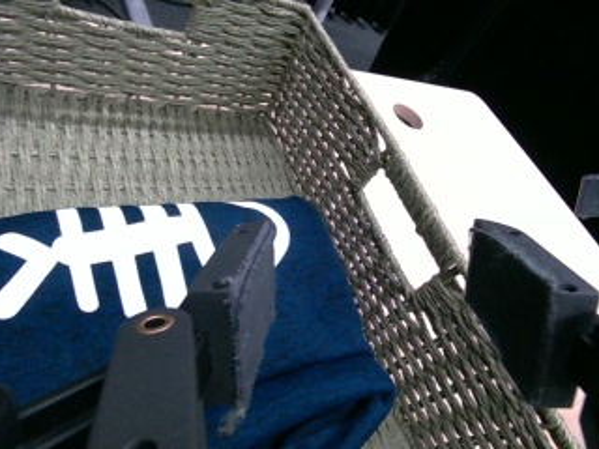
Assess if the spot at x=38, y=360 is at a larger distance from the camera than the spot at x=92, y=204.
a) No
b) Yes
a
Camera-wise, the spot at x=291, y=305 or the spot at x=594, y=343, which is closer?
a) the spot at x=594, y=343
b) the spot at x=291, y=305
a
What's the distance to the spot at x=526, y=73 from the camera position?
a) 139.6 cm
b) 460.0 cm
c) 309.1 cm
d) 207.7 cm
a
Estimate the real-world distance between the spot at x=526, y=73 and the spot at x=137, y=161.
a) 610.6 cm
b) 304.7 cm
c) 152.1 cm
c
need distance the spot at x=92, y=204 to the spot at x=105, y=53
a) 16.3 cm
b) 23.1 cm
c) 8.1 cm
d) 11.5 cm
d
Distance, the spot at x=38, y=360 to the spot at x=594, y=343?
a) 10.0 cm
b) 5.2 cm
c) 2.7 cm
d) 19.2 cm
d
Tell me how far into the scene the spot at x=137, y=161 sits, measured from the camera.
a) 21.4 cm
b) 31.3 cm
b
